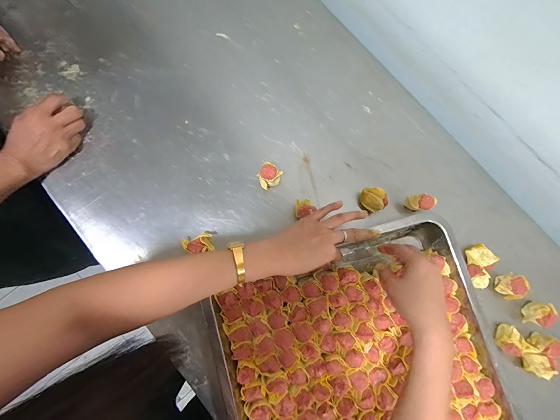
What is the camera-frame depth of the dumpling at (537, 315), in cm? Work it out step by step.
Opposite edges: (520, 311), (557, 316)
Real size across the view: about 6.0 cm
Size in pixels = sqrt((557 - 520)^2 + (316 - 311)^2) = 37 px
Focal length: about 280 px
Depth = focal length * real size / size in pixels = 280 * 6.0 / 37 = 45.4 cm
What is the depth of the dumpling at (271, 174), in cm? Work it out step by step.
Opposite edges: (275, 166), (262, 188)
Real size across the view: about 4.3 cm
Size in pixels = sqrt((275 - 262)^2 + (188 - 166)^2) = 26 px
Depth = focal length * real size / size in pixels = 280 * 4.3 / 26 = 46.3 cm
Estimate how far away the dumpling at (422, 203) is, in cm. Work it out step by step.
Opposite edges: (403, 204), (437, 200)
Real size across the view: about 5.8 cm
Size in pixels = sqrt((437 - 403)^2 + (204 - 200)^2) = 34 px
Depth = focal length * real size / size in pixels = 280 * 5.8 / 34 = 47.8 cm
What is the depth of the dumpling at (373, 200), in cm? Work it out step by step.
Opposite edges: (358, 200), (388, 200)
Real size across the view: about 5.1 cm
Size in pixels = 388 - 358 = 30 px
Depth = focal length * real size / size in pixels = 280 * 5.1 / 30 = 47.6 cm
